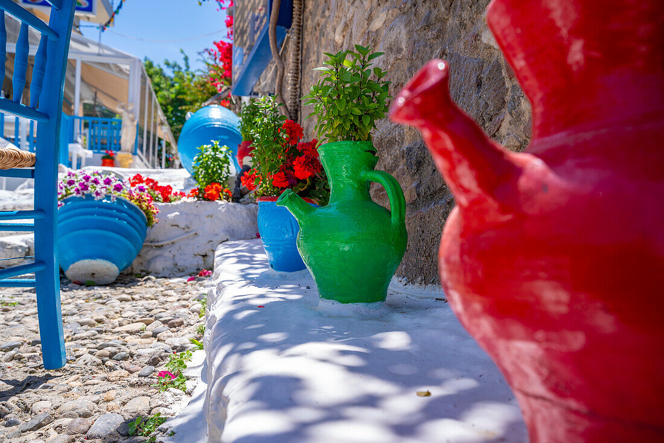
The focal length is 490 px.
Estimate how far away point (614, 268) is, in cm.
48.2
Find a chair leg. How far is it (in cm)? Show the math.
Position in the image: (51, 262)
Edge pixels: (44, 156), (52, 367)
Span in the image = √((52 - 44)² + (367 - 156)²) = 211 px
Real span ≈ 49.3 cm
Depth = focal length · real span / span in the image = 490 · 49.3 / 211 = 114.5 cm
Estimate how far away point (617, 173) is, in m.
0.494
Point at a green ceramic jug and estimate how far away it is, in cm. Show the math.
Position in the image: (351, 226)
Edge pixels: (347, 141), (354, 302)
Span in the image = √((354 - 347)² + (302 - 141)²) = 161 px
Real span ≈ 34.2 cm
Depth = focal length · real span / span in the image = 490 · 34.2 / 161 = 104.1 cm
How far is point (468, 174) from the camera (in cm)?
52.1
